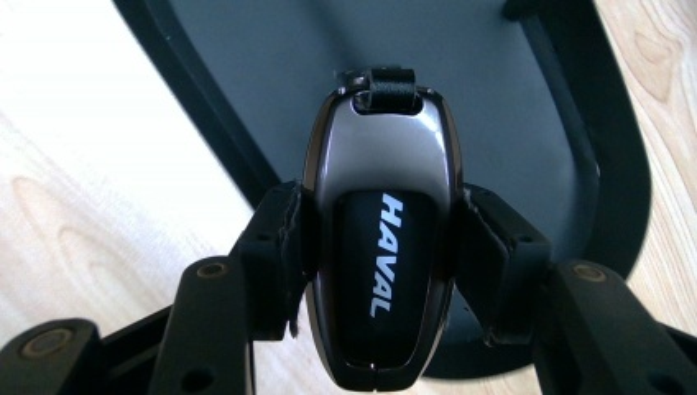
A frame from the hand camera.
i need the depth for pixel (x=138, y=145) about 16.6 cm
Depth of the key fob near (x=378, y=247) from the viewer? about 8.5 cm
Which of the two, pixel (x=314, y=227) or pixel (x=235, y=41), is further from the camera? pixel (x=235, y=41)
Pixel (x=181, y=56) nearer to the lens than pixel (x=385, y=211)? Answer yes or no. no
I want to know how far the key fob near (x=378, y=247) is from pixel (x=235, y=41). about 12.3 cm
